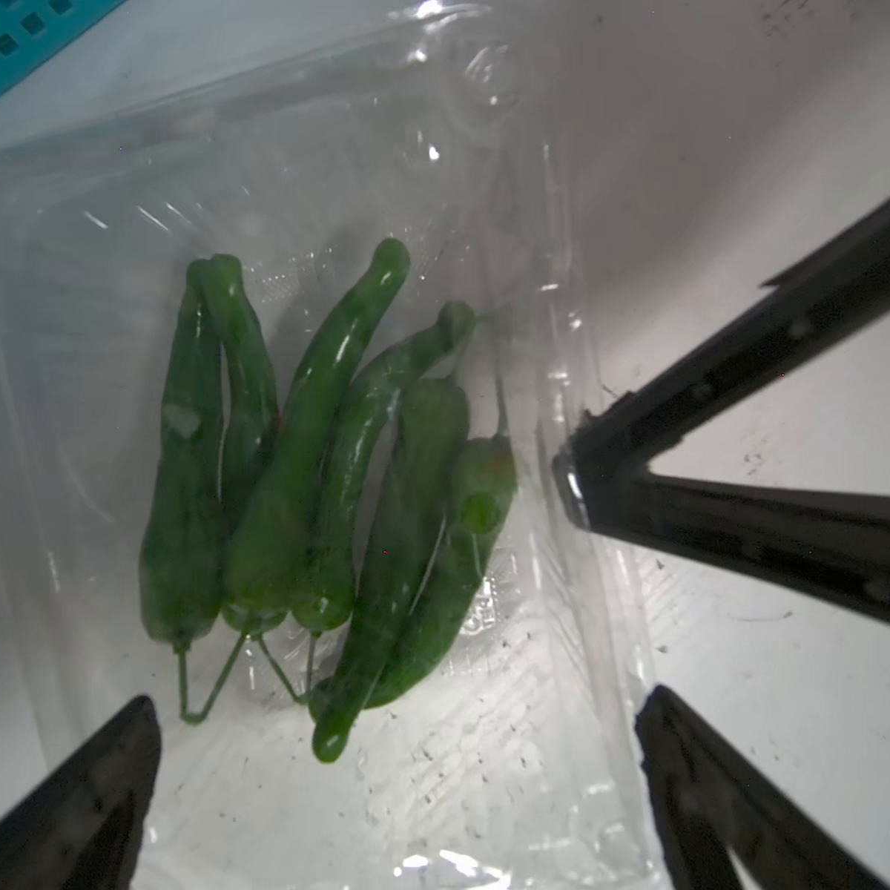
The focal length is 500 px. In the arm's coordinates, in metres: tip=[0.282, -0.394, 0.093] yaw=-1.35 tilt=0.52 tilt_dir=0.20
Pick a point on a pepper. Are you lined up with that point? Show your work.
Pepper: at (375, 622)
Going straight down, the gripper lands at: (389, 642)
Offset right in the image ~ -0.004 m
Offset up in the image ~ 0.005 m
Image right, in the arm's axes = (cos(yaw), sin(yaw)) = (cos(-1.35), sin(-1.35)) = (0.219, -0.976)
Image up, in the arm's axes = (-sin(yaw), cos(yaw)) = (0.976, 0.219)
Move = offset right * image right + offset up * image up = -0.004 * (0.219, -0.976) + 0.005 * (0.976, 0.219) = (0.004, 0.005) m
New position = tip + move = (0.282, -0.394) + (0.004, 0.005) = (0.286, -0.389) m
Distance to move = sqrt(0.004**2 + 0.005**2) = 0.006 m
Lined up (within 0.02 m)? 0.006 < 0.02, so yes
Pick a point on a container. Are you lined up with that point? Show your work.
Container: at (167, 193)
Going straight down, the gripper lands at: (389, 642)
Offset right in the image ~ -0.075 m
Offset up in the image ~ 0.133 m
Image right, in the arm's axes = (cos(yaw), sin(yaw)) = (cos(-1.35), sin(-1.35)) = (0.219, -0.976)
Image up, in the arm's axes = (-sin(yaw), cos(yaw)) = (0.976, 0.219)
Move = offset right * image right + offset up * image up = -0.075 * (0.219, -0.976) + 0.133 * (0.976, 0.219) = (0.113, 0.102) m
New position = tip + move = (0.282, -0.394) + (0.113, 0.102) = (0.395, -0.292) m
Distance to move = sqrt(0.113**2 + 0.102**2) = 0.152 m
Lined up (within 0.02 m)? 0.152 >= 0.02, so no
